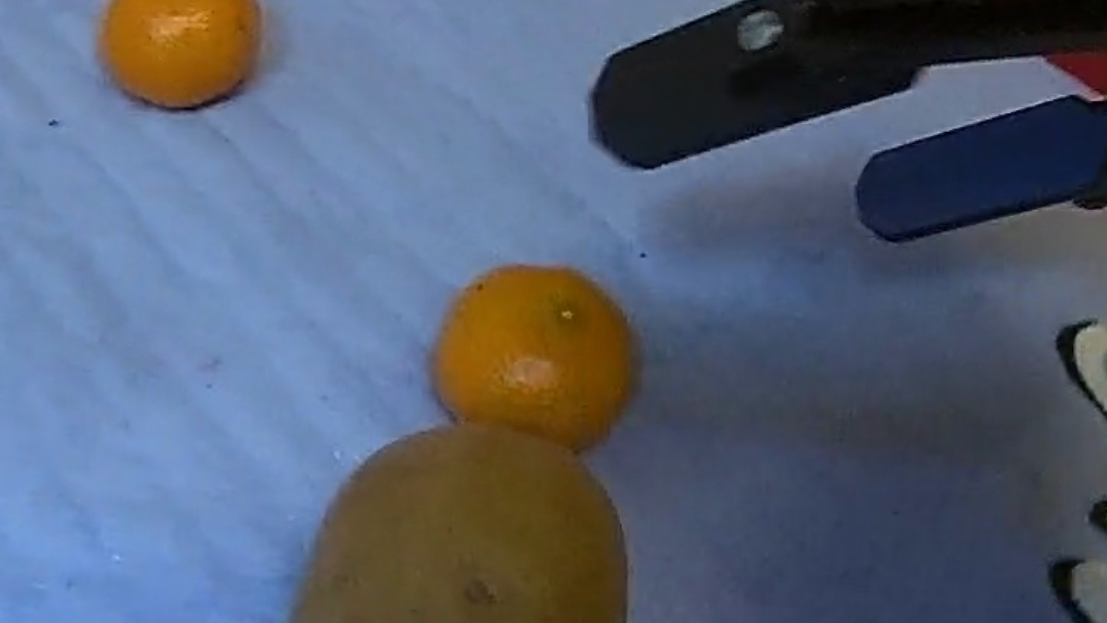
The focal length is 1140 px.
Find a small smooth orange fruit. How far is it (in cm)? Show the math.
Location: (530, 348)
Edge pixels: (443, 326), (633, 375)
Apparent span = sqrt((633 - 443)^2 + (375 - 326)^2) = 196 px
True span ≈ 3.8 cm
Distance from the camera = focal length * true span / apparent span = 1140 * 3.8 / 196 = 22.1 cm
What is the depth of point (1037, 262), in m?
0.294
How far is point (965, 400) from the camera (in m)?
0.257
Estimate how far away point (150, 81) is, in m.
0.263
